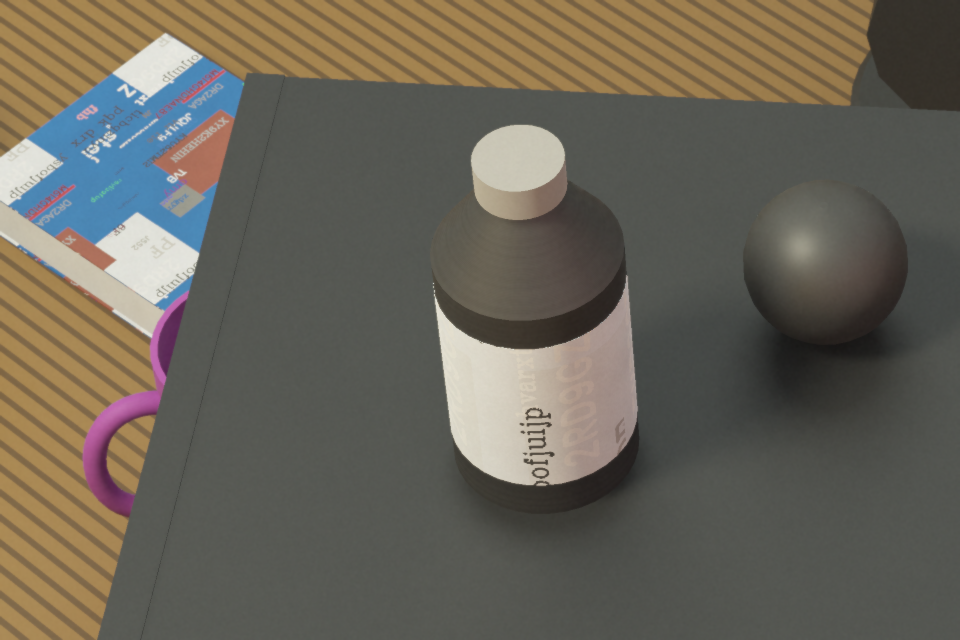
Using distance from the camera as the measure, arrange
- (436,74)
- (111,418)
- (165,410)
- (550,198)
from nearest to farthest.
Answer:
(550,198)
(165,410)
(111,418)
(436,74)

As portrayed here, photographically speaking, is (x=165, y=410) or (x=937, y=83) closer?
(x=165, y=410)

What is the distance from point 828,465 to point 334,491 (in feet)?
0.55

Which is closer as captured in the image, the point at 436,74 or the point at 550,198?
the point at 550,198

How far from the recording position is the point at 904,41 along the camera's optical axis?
75.30 inches

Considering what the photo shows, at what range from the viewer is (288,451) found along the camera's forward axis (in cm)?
154.6

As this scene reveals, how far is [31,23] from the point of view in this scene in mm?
2137

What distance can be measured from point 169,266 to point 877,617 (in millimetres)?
585

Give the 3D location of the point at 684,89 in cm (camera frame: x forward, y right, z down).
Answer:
(207.3, 9.4, -10.6)

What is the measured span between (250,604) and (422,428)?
94 mm

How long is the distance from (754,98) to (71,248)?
323 mm

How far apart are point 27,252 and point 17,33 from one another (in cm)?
14.6

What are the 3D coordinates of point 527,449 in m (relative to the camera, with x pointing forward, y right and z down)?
(1.494, 0.016, 0.043)

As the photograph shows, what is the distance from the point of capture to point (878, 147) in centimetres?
162.3

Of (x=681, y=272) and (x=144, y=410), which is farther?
(x=144, y=410)

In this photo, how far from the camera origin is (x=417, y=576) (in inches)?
59.22

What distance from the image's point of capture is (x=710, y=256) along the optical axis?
1.59 meters

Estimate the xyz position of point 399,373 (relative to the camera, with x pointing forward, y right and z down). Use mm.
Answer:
(1567, -28, 19)

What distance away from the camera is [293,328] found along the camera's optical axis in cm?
158.5

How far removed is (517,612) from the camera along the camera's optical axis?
1490 mm

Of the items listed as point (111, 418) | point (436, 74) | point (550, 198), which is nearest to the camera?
point (550, 198)

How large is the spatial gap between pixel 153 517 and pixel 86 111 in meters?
0.55

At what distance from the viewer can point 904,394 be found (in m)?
1.54
